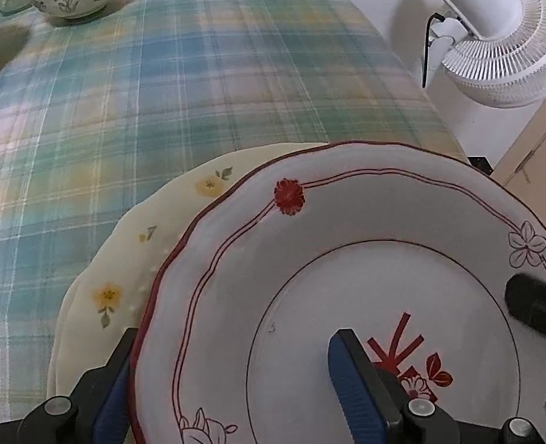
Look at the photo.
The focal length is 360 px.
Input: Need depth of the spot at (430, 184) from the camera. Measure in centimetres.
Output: 13.9cm
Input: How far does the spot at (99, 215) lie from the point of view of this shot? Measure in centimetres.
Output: 18.4cm
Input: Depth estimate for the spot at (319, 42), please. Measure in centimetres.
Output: 29.0cm
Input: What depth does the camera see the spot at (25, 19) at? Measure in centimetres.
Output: 30.2cm
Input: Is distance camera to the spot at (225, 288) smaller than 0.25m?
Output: Yes
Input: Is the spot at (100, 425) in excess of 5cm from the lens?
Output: Yes
